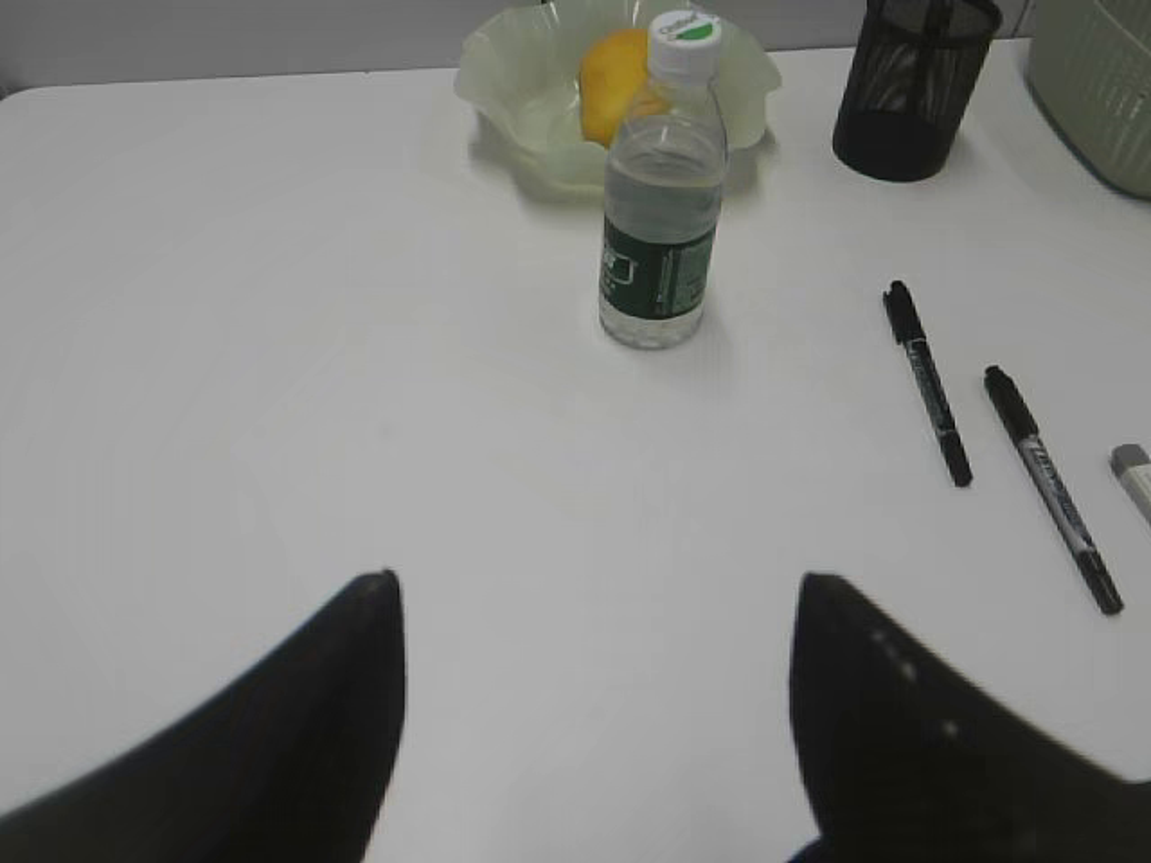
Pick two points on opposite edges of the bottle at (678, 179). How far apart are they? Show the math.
True size ~ 5.5 cm
Opposite edges: (606, 170), (722, 186)
Size in pixels = sqrt((722 - 606)**2 + (186 - 170)**2) = 117 px
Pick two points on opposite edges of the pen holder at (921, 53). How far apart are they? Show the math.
True size ~ 7.4 cm
Opposite edges: (852, 68), (967, 98)
Size in pixels = sqrt((967 - 852)**2 + (98 - 68)**2) = 119 px
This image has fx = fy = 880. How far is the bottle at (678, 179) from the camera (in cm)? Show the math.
Depth = focal length * true size / size in pixels = 880 * 5.5 / 117 = 41.4 cm
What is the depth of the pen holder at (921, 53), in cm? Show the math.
Depth = focal length * true size / size in pixels = 880 * 7.4 / 119 = 54.7 cm
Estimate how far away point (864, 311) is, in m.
0.518
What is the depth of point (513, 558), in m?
0.403
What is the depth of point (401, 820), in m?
0.330
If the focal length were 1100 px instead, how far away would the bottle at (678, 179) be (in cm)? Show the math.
Depth = focal length * true size / size in pixels = 1100 * 5.5 / 117 = 51.7 cm
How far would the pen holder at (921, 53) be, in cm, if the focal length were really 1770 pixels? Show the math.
Depth = focal length * true size / size in pixels = 1770 * 7.4 / 119 = 110.1 cm
